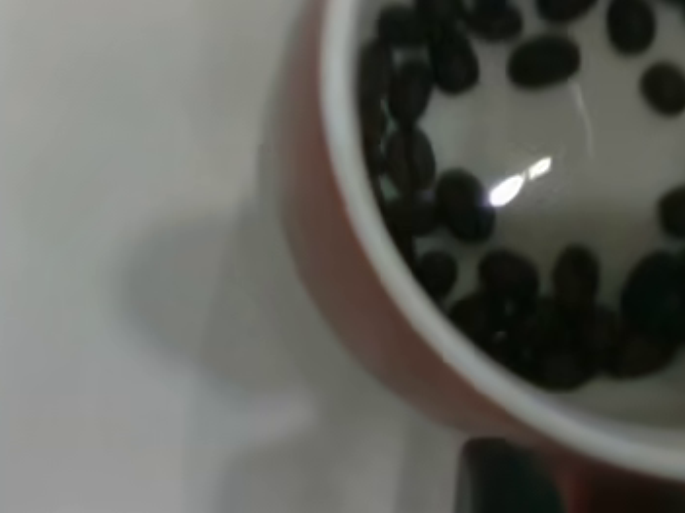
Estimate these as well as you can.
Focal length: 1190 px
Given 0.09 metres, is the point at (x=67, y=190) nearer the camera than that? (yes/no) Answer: no
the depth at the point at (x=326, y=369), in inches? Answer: About 9 inches from the camera.
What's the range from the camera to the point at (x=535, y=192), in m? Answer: I'd say 0.22 metres.
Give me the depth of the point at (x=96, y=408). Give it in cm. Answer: Its depth is about 21 centimetres.
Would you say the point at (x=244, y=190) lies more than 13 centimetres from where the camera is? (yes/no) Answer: yes
